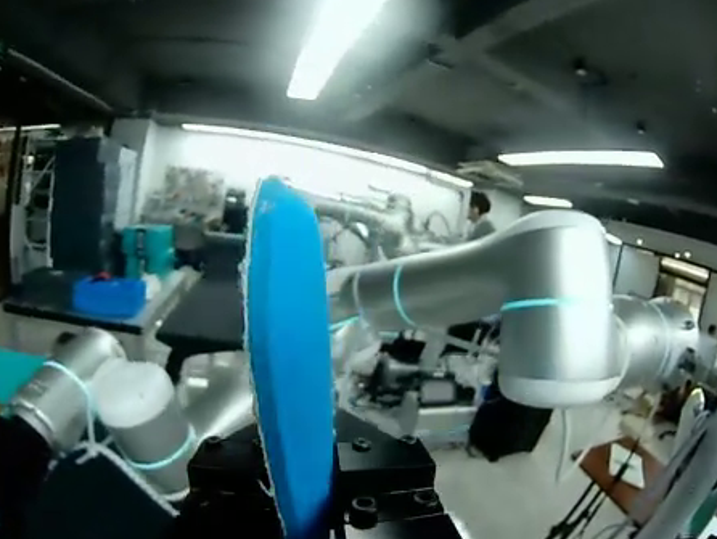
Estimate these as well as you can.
| the surface at (476, 108) distance from lens | 3.88 m |
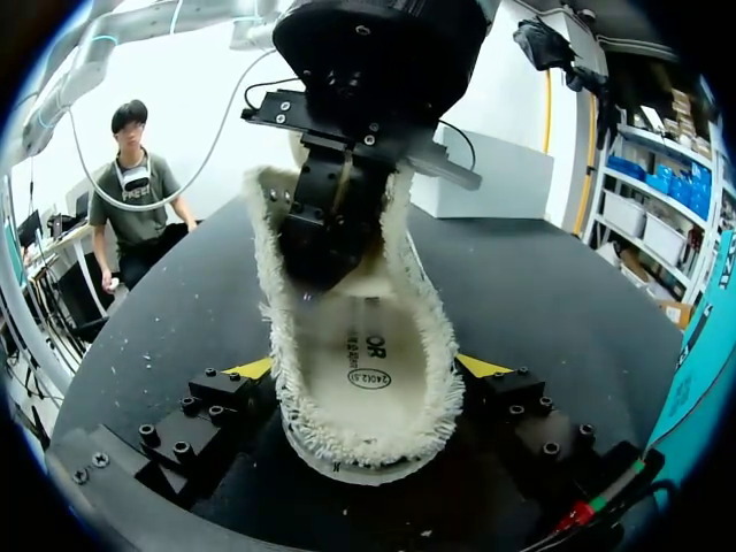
| the surface at (232, 228) distance from lens | 0.32 m |
